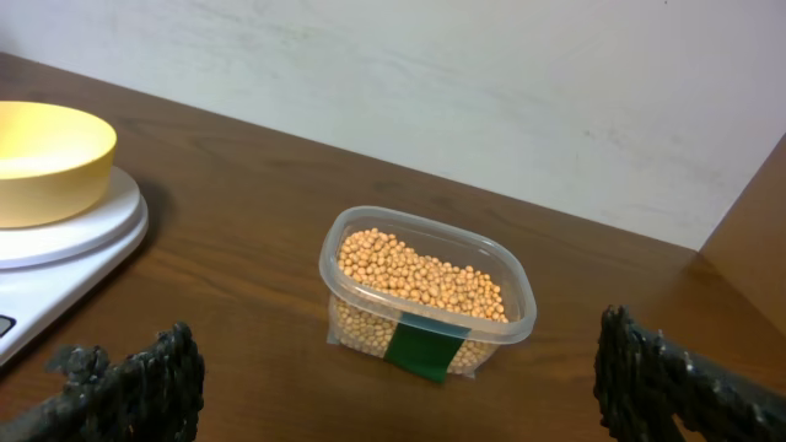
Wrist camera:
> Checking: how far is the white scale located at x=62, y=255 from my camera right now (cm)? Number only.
26.2
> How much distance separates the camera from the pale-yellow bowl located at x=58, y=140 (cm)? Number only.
31.6
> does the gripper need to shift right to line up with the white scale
No
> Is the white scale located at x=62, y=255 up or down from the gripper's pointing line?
down
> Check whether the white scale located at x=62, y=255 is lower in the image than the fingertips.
No
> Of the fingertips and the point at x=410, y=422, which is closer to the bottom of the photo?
The point at x=410, y=422
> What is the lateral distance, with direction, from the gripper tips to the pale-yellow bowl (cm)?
26.6 left
